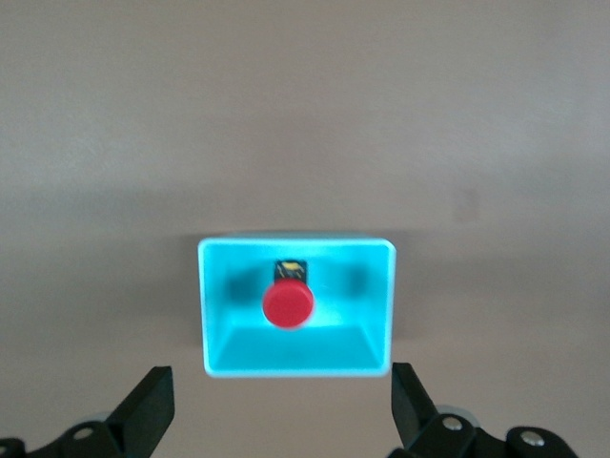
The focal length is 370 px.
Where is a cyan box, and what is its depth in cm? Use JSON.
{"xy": [344, 341], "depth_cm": 34.3}
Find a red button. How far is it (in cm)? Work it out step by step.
Location: (289, 300)
Edge pixels: (270, 321), (306, 285)
Size in the image = √((306 - 270)² + (321 - 285)²) = 51 px
Real size ≈ 3.7 cm
Distance = focal length × real size / size in the image = 370 × 3.7 / 51 = 26.8 cm
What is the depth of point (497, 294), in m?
0.355
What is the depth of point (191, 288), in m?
0.344
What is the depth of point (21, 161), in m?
0.316
